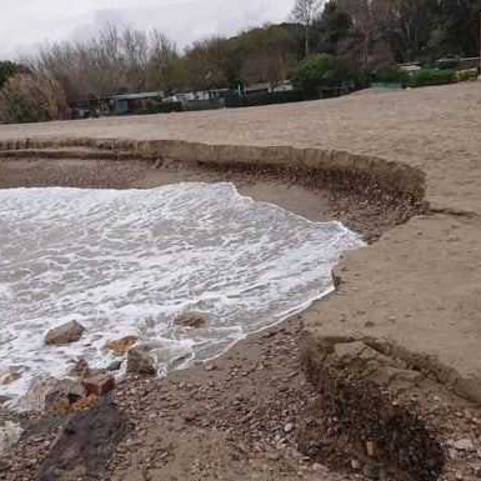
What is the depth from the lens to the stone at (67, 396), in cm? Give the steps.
Edge pixels: (45, 395), (85, 394)
Physical size across the line of sight ≈ 29.3 cm
Size in pixels = sqrt((85 - 45)^2 + (395 - 394)^2) = 40 px
Focal length ≈ 580 px
Depth = focal length * physical size / size in pixels = 580 * 29.3 / 40 = 424.9 cm
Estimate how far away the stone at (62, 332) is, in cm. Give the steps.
Edge pixels: (44, 343), (85, 327)
Physical size across the line of sight ≈ 40.3 cm
Size in pixels = sqrt((85 - 44)^2 + (343 - 327)^2) = 44 px
Depth = focal length * physical size / size in pixels = 580 * 40.3 / 44 = 531.2 cm
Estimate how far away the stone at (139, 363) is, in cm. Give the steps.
Edge pixels: (125, 370), (156, 370)
Physical size across the line of sight ≈ 23.7 cm
Size in pixels = 156 - 125 = 31 px
Depth = focal length * physical size / size in pixels = 580 * 23.7 / 31 = 443.4 cm
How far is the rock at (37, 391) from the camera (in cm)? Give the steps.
Edge pixels: (52, 376), (25, 410)
Physical size across the line of sight ≈ 33.2 cm
Size in pixels = sqrt((52 - 25)^2 + (410 - 376)^2) = 43 px
Depth = focal length * physical size / size in pixels = 580 * 33.2 / 43 = 447.8 cm
